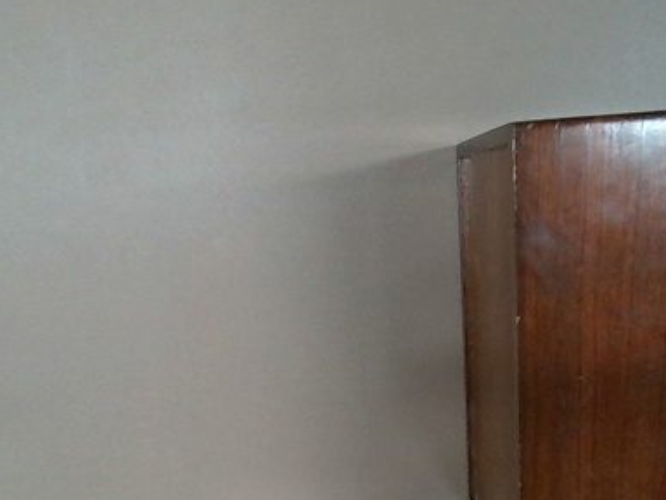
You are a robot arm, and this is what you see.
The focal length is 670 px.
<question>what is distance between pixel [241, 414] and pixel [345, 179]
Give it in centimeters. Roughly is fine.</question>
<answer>24 cm</answer>
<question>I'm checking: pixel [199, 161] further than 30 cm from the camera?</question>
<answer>Yes</answer>
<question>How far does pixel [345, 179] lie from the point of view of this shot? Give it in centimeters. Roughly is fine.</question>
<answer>61 cm</answer>
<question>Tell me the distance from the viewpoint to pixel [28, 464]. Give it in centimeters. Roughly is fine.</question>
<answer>64 cm</answer>
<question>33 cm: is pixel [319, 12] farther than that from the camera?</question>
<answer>Yes</answer>
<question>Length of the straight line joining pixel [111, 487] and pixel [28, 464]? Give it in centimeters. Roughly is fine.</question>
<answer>9 cm</answer>
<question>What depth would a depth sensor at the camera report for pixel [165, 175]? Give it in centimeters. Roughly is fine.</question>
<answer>61 cm</answer>
